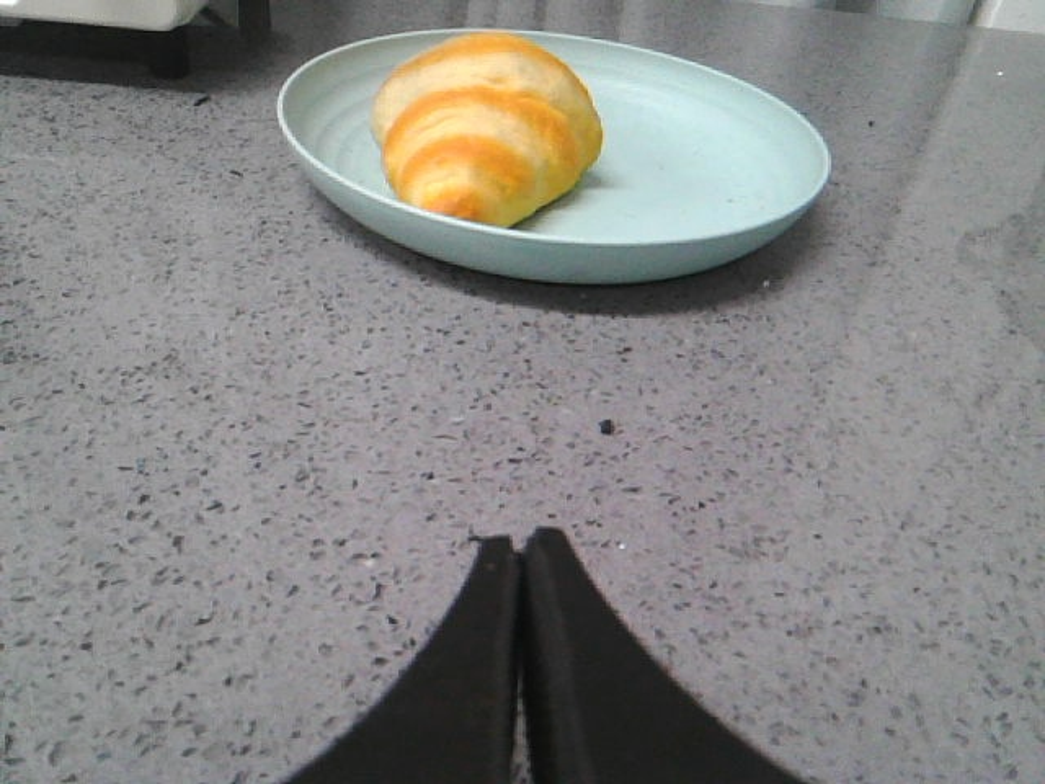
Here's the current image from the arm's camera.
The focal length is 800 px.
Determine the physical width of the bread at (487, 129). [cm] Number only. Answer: 7.6
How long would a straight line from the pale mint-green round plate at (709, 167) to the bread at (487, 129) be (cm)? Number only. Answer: 11.4
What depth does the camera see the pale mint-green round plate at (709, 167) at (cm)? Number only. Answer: 33.0
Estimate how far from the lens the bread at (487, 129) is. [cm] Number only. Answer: 25.7
